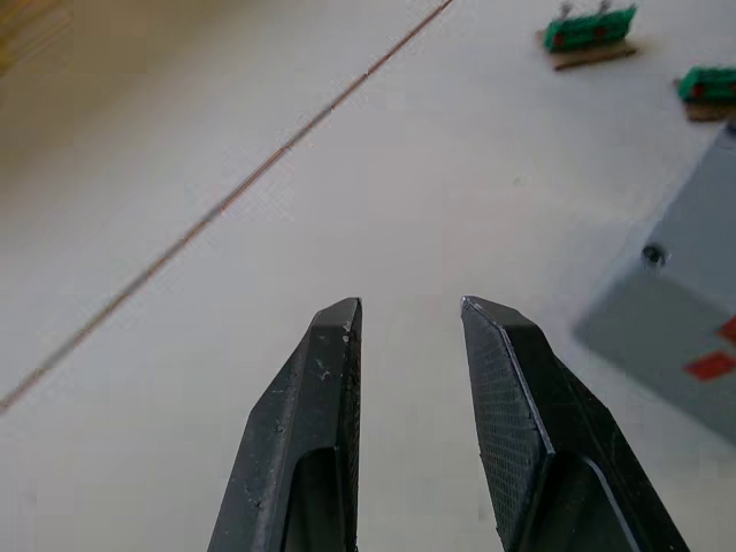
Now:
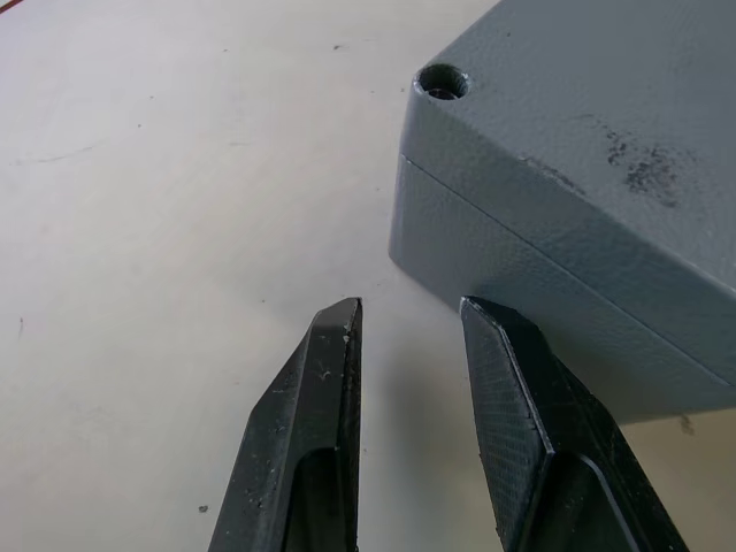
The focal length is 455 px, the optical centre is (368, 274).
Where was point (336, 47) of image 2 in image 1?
[509, 178]
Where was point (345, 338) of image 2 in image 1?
on the gripper
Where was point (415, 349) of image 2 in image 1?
hidden
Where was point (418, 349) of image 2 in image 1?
hidden
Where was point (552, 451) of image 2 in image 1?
on the gripper
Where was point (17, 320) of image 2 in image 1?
hidden
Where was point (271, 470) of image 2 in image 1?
on the gripper
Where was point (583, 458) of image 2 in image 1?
on the gripper
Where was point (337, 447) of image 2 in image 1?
on the gripper
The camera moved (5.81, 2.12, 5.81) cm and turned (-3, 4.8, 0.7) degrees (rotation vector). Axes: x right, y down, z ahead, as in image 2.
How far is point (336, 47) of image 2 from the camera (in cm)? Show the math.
Same point in image 1: (509, 178)
Lens distortion: small
With the camera's turn undone = (509, 178) rotated by (3, -4.8, -0.7) degrees = (468, 154)
Parallax in x = 468 − 336 = 132 px
Pixels from centre = 468 − 368 = 100 px
Depth = (focal length × move right − pixels from centre × move ahead) / parallax = (455 × 5.81 − 100 × 5.81) / 132 = (2643.55 − 581) / 132 = 2062.55 / 132 = 15.6 cm
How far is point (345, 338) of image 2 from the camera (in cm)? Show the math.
Same point in image 1: it moves with the camera, so can't triangulate
Depth by eye ≈ 7.5 cm
